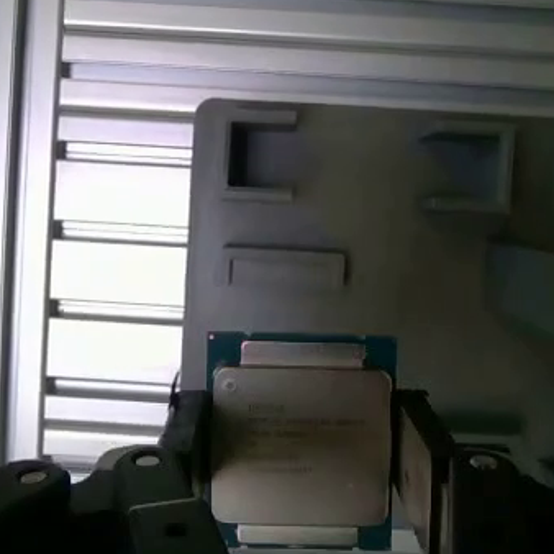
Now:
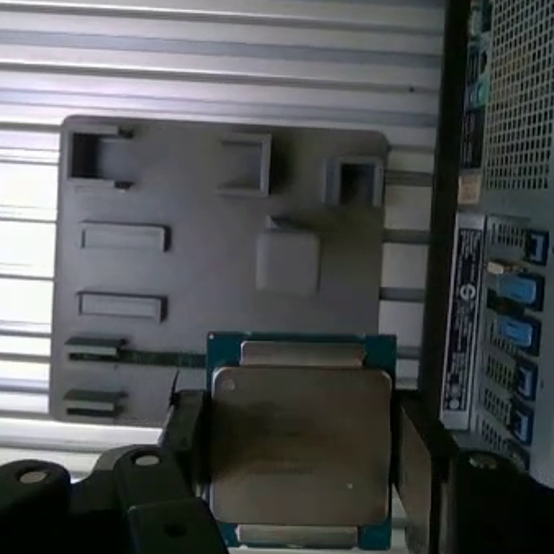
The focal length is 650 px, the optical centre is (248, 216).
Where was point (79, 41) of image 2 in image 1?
out of view
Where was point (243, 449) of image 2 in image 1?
moved
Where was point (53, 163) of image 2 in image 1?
[183, 164]
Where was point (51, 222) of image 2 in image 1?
[180, 244]
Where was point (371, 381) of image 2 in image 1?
on the gripper
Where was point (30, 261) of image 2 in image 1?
[149, 298]
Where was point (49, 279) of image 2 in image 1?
[176, 322]
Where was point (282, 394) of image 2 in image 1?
moved
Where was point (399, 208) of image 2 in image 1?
out of view
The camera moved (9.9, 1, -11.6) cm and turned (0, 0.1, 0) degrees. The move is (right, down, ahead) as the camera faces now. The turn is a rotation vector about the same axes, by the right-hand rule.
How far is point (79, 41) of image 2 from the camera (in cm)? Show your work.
Same point in image 1: out of view, so can't triangulate
Estimated depth ≈ 43.6 cm
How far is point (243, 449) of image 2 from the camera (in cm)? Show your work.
Same point in image 1: it moved, so can't triangulate
Estimated depth ≈ 15.5 cm
